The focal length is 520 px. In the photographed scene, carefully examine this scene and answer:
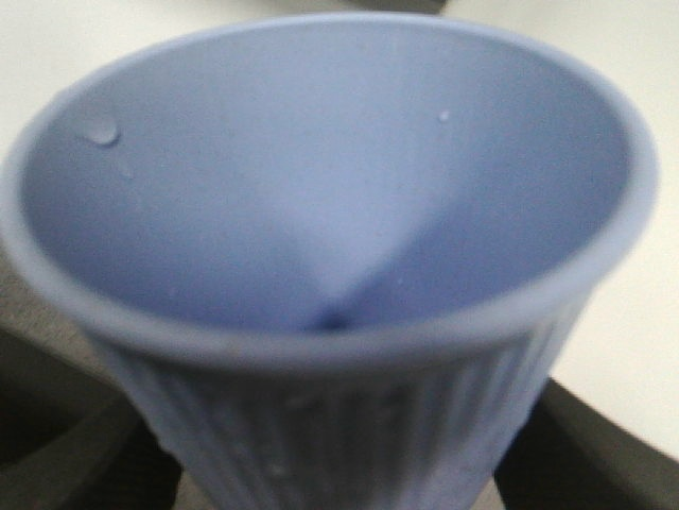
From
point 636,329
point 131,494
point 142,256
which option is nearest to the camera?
point 131,494

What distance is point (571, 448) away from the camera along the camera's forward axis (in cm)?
7.4

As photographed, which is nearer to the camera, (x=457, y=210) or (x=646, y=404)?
(x=457, y=210)

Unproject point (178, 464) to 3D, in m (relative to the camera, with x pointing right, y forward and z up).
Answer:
(-0.024, 0.076, -0.032)

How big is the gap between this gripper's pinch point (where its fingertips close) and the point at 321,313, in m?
0.027

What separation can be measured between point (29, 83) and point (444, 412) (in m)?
0.488

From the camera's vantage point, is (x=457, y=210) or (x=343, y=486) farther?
(x=457, y=210)

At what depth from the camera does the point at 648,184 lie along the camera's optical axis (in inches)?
2.46

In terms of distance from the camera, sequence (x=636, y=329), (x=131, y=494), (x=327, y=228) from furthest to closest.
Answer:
(x=636, y=329) > (x=327, y=228) > (x=131, y=494)

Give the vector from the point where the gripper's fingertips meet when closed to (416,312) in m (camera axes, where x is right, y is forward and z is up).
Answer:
(0.018, 0.013, 0.014)

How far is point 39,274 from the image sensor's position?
0.185 feet

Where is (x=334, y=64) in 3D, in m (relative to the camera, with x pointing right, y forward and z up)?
(-0.002, 0.104, 0.036)

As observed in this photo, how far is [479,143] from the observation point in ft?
0.323

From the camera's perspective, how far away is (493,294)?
103mm

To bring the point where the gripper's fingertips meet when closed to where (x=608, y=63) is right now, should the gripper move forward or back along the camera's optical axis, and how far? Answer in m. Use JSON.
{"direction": "forward", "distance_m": 0.202}

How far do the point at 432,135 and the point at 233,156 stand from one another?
0.041 meters

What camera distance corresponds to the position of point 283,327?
138mm

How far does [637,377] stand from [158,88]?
40.7 cm

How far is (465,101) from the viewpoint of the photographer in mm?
98

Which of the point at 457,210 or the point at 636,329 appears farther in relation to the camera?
the point at 636,329

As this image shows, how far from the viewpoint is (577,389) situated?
15.94 inches

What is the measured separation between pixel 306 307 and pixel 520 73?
78 mm

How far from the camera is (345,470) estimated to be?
0.063 metres

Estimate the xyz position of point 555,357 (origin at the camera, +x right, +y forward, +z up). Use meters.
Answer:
(0.028, 0.070, -0.015)

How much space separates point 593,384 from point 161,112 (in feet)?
1.315

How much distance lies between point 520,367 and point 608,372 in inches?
15.15

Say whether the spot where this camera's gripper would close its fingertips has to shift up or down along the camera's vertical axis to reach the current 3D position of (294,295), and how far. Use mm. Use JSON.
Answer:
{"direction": "up", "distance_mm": 18}
